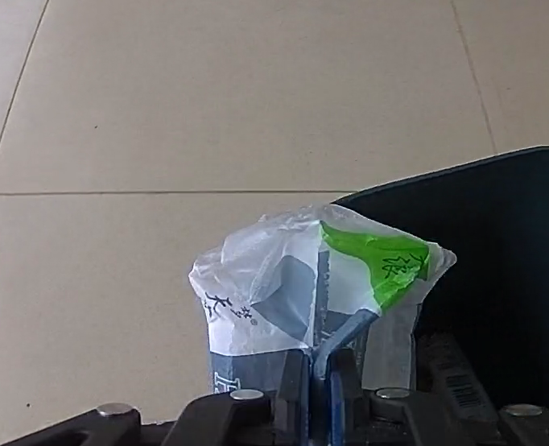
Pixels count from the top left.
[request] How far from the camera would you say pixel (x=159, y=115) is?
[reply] about 67.7 centimeters
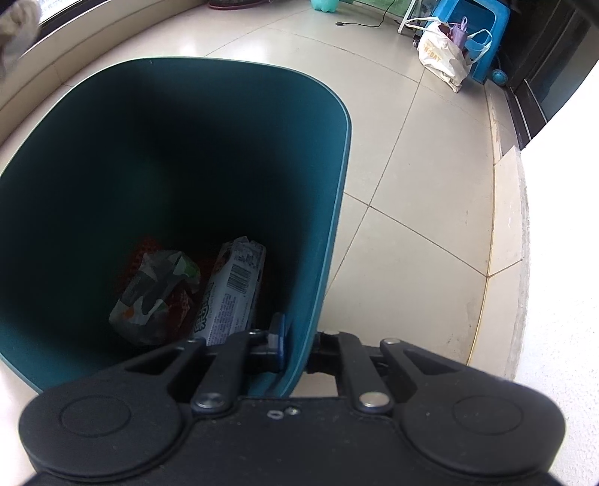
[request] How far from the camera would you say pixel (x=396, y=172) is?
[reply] about 52.0 centimeters
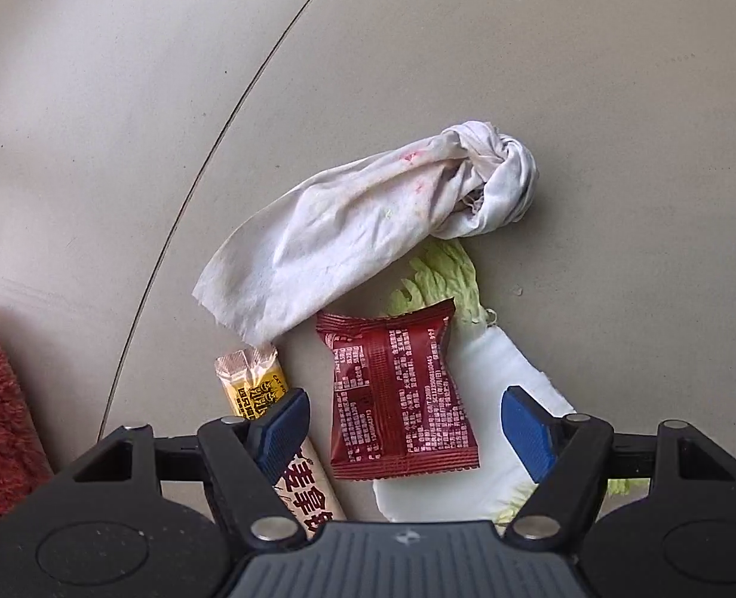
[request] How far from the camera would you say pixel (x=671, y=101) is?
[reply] about 18.7 centimeters
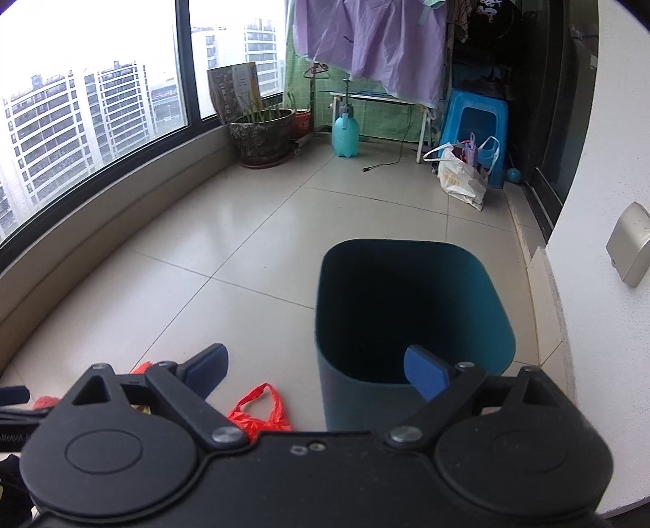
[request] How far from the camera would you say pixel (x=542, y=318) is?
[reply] about 61.9 centimeters
